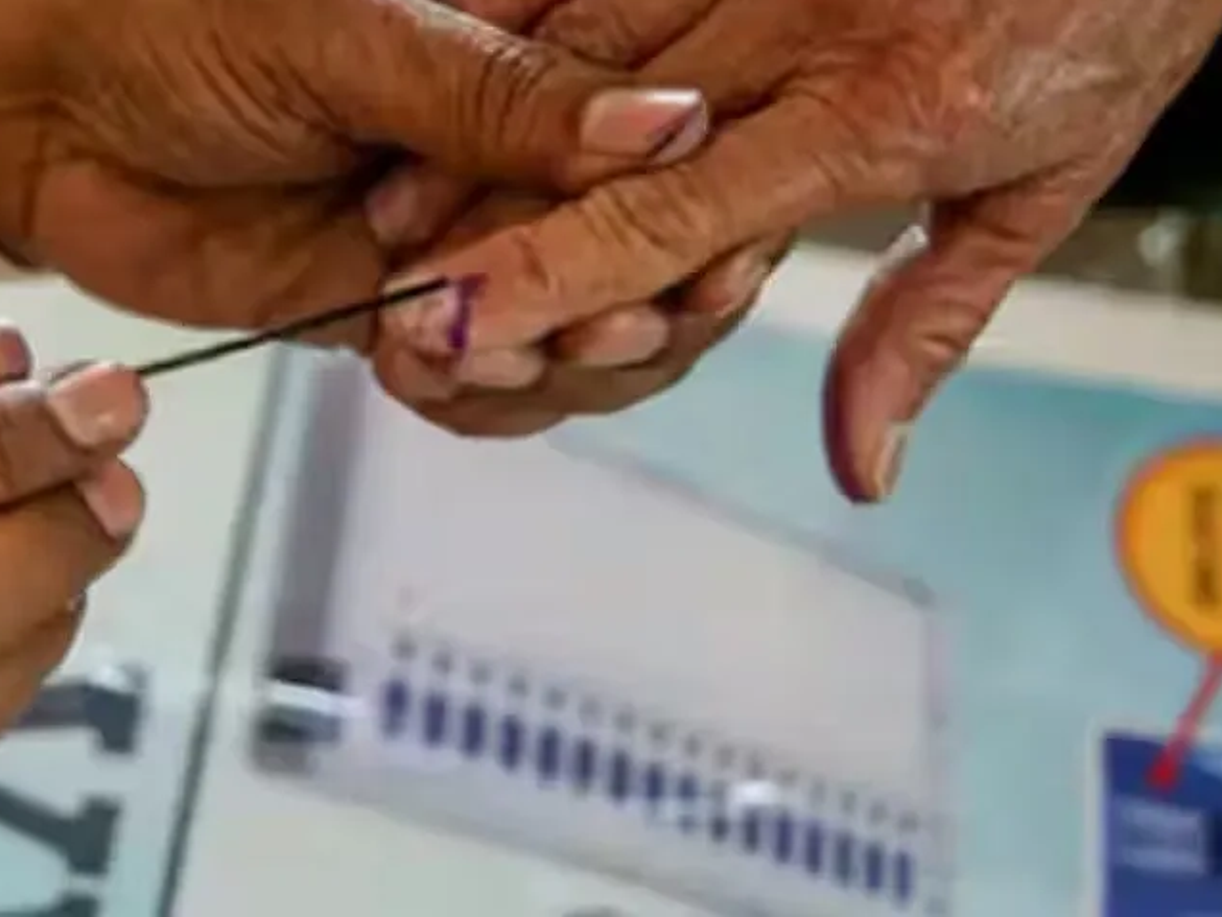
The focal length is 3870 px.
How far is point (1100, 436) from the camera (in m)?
0.642
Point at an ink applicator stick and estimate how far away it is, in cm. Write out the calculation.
Position in the image: (319, 323)
Endpoints: (60, 373), (472, 294)
Apparent size = sqrt((472 - 60)**2 + (373 - 294)**2) = 420 px
Physical size ~ 6.3 cm
Depth = focal length * physical size / apparent size = 3870 * 6.3 / 420 = 58.0 cm
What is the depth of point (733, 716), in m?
0.610
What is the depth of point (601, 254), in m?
0.536
